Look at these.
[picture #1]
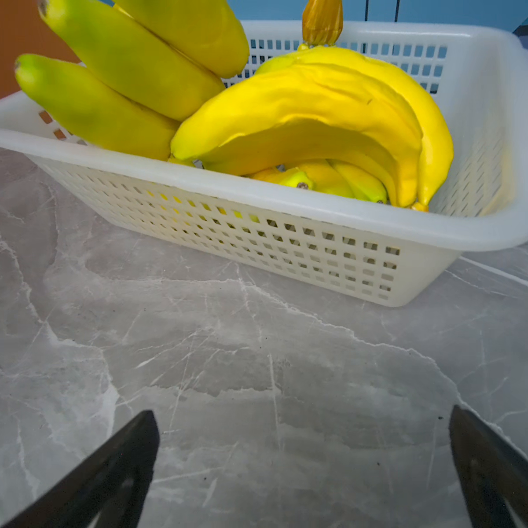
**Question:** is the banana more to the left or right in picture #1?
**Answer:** left

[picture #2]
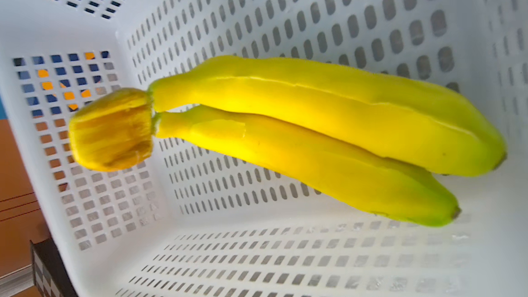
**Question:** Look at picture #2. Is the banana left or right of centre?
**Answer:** right

